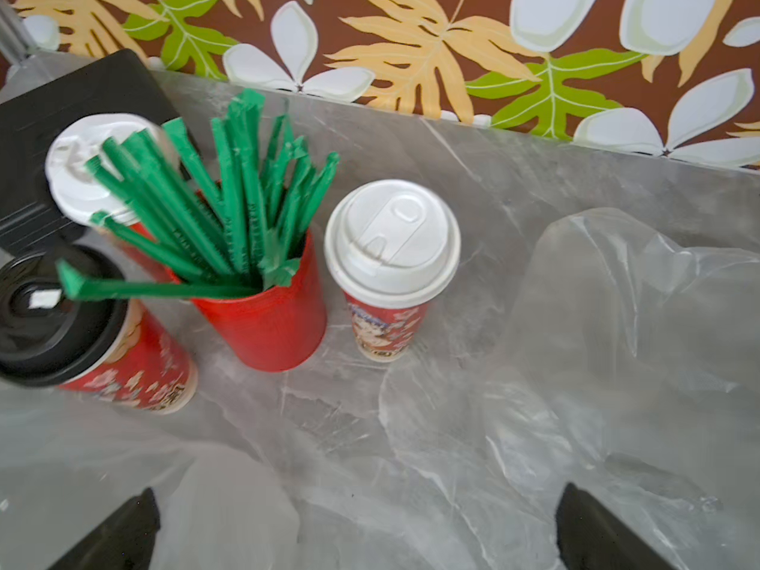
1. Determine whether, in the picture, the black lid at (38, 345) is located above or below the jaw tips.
In the picture, the black lid at (38, 345) is above the jaw tips.
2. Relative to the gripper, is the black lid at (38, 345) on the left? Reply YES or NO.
YES
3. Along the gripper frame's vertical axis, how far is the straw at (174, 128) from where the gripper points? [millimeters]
The up/down move of the end effector in its own frame that lines it up with the straw at (174, 128) is 55 mm up.
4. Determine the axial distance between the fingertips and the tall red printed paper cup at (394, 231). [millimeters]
About 182 mm along the axis.
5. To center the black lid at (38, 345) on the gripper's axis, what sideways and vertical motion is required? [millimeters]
Move 179 mm to the left and 42 mm down.
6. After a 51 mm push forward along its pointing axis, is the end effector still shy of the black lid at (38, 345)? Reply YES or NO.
YES
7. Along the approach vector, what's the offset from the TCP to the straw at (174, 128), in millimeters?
Something like 234 mm.
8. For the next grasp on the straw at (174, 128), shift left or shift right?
Left, judging by the image.
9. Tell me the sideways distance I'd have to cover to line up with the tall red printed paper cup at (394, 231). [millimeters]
Roughly 26 mm to the right.
